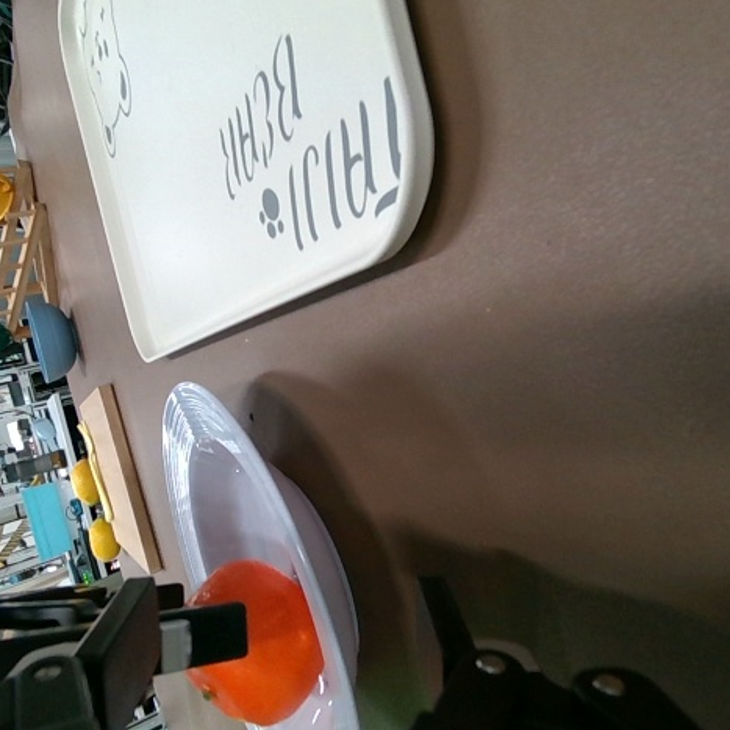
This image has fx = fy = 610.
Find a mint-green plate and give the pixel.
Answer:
No mint-green plate in view, so I can't say.
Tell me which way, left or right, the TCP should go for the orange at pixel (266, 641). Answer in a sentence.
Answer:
For the orange at pixel (266, 641), it's left.
